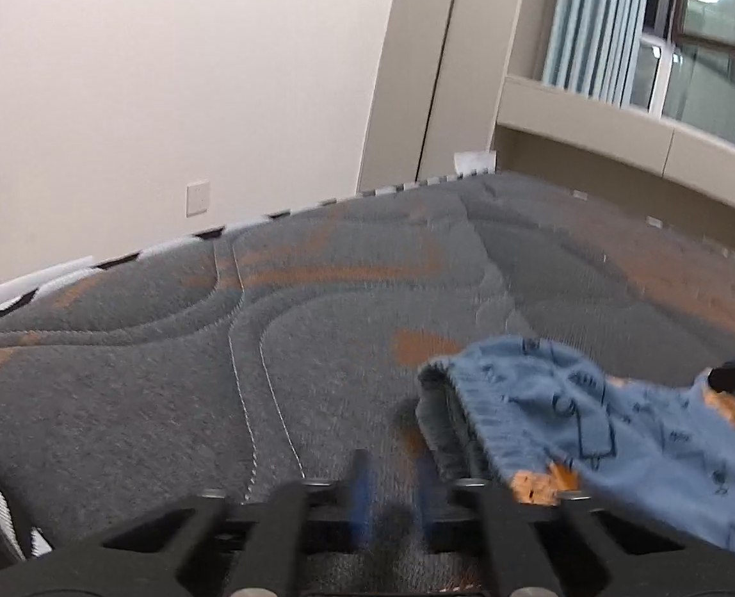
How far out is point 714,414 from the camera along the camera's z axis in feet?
0.793

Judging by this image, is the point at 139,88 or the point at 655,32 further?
the point at 655,32

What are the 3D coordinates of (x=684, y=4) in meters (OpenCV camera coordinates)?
(1.640, -1.652, 1.759)

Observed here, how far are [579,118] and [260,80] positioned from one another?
1.239 meters

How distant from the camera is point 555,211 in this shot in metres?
0.883

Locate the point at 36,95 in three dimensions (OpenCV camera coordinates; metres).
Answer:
(-0.838, -0.533, 0.901)

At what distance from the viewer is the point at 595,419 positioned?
0.609 feet

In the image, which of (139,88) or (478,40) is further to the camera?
(478,40)

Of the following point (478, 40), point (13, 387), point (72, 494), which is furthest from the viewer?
point (478, 40)

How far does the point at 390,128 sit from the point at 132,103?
1264mm

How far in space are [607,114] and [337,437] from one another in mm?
1912

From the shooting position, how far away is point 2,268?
0.966 metres

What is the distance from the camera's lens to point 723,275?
0.774 m

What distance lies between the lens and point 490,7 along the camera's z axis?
5.756 ft

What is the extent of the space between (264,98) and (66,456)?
1597mm

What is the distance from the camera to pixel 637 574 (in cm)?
5.4

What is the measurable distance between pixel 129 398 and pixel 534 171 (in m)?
2.253

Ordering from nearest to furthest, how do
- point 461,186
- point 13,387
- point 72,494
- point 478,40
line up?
point 72,494, point 13,387, point 461,186, point 478,40

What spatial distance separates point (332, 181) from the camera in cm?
207.0

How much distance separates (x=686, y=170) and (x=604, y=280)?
58.26 inches

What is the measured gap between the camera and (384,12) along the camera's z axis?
1905 millimetres

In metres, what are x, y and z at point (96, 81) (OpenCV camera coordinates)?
(-0.723, -0.590, 1.018)

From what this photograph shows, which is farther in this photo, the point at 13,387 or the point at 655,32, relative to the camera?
the point at 655,32
